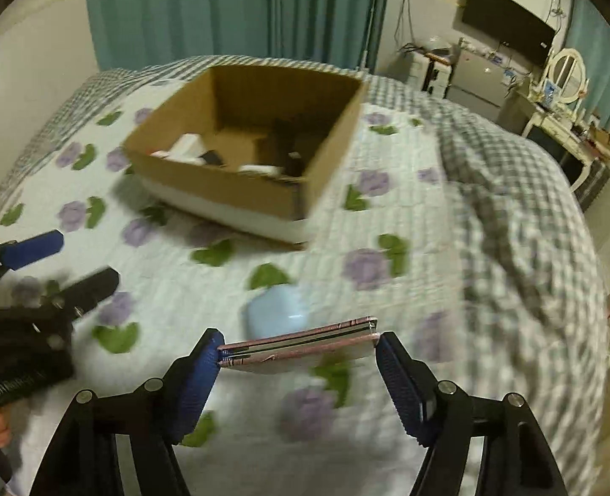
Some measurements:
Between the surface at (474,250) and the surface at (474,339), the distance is 9 centimetres.
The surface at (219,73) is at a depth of 30 centimetres.
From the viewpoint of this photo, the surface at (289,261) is 27 centimetres away.
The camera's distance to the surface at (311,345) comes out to 11 centimetres.
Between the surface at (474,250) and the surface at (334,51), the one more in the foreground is the surface at (474,250).
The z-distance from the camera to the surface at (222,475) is 11 centimetres.
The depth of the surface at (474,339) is 14 centimetres.
